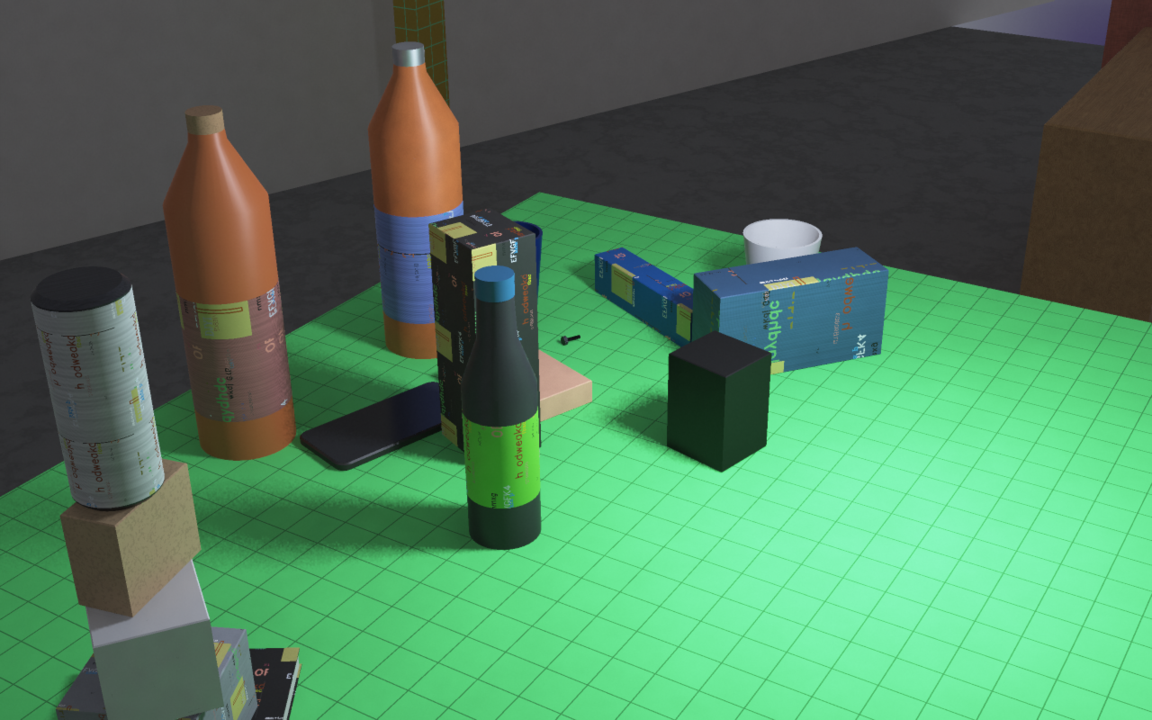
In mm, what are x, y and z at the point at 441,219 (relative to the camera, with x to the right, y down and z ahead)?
(-131, -137, 1388)

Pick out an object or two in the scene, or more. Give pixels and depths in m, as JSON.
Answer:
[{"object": "box", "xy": [718, 400], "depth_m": 1.221}]

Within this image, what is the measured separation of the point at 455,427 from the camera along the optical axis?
128.5cm

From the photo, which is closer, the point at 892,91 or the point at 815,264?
the point at 815,264

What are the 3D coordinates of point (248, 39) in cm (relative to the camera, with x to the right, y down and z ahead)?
(-89.0, -87.2, 386.9)

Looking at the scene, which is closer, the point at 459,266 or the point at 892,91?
the point at 459,266

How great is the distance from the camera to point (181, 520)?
0.869 m

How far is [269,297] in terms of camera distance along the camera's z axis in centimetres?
123.2

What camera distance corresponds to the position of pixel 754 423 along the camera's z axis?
1262 millimetres

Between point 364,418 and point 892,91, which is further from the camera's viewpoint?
point 892,91

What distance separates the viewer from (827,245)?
12.131 feet

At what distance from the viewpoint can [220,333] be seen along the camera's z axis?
122.0 cm

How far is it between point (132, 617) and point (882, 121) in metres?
4.071

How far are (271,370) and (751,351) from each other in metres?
0.423

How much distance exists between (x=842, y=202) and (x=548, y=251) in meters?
2.418

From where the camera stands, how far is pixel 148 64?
3.725 meters

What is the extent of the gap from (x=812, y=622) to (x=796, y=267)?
0.452 metres

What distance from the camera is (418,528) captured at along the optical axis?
46.43 inches
